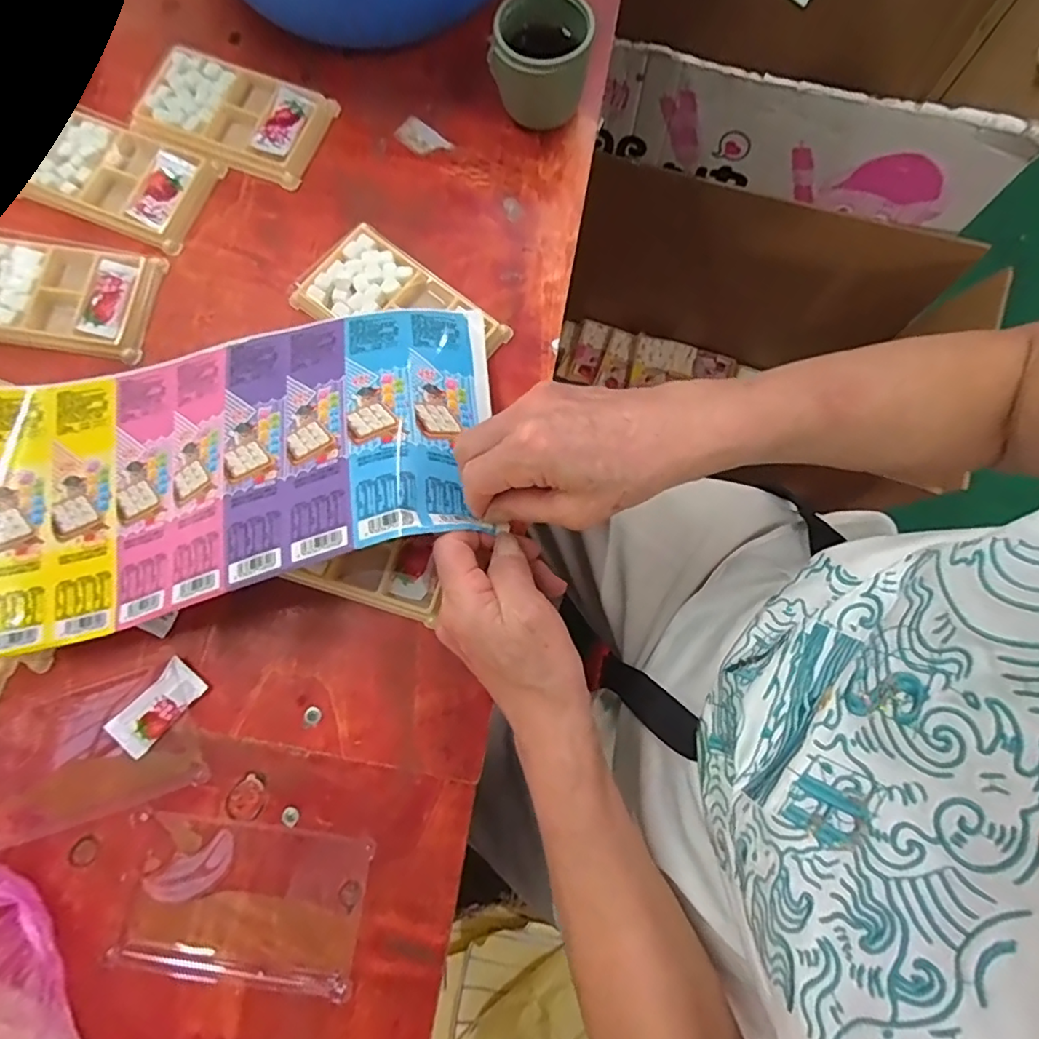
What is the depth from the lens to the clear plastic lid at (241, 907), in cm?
33.5
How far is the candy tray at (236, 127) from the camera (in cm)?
43.8
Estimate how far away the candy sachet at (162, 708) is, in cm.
35.5
